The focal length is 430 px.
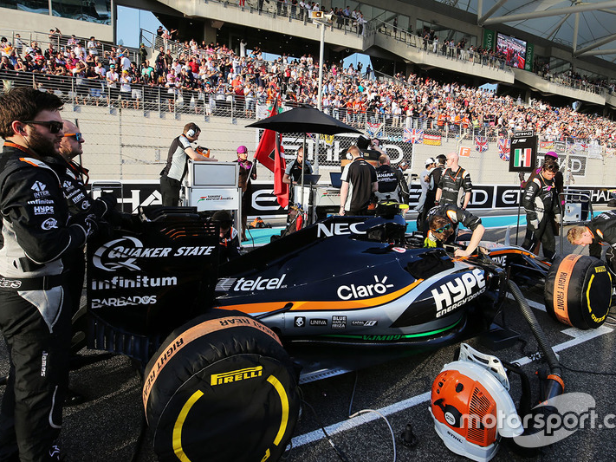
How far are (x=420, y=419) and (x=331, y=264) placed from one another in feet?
3.61

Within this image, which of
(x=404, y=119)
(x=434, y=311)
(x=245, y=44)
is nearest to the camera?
(x=434, y=311)

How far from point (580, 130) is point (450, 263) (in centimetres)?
3184

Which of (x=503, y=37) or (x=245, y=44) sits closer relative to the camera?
(x=245, y=44)

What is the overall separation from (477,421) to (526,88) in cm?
3999

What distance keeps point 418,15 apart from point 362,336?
1288 inches

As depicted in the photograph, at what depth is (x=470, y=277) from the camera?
10.5 ft

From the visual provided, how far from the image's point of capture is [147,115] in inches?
481

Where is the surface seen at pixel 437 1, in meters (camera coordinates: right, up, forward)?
(9.52, 16.90, 31.29)

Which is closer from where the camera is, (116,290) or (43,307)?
(43,307)

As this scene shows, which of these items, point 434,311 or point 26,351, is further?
point 434,311

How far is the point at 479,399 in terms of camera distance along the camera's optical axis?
6.69 feet

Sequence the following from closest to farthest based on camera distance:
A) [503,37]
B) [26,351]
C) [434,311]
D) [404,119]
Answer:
1. [26,351]
2. [434,311]
3. [404,119]
4. [503,37]

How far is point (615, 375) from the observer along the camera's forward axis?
3.05 metres

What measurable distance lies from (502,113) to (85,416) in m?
27.5

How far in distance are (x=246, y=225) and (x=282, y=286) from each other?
6.03m

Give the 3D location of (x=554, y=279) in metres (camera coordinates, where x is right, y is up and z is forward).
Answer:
(2.16, -0.43, 3.70)

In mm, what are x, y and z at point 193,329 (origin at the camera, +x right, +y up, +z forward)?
(-508, -440, 1926)

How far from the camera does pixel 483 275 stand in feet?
10.8

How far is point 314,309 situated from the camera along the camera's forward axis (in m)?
2.64

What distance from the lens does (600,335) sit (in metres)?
3.80

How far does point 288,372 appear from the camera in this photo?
1.93 metres

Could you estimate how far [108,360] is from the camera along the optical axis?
3.16m
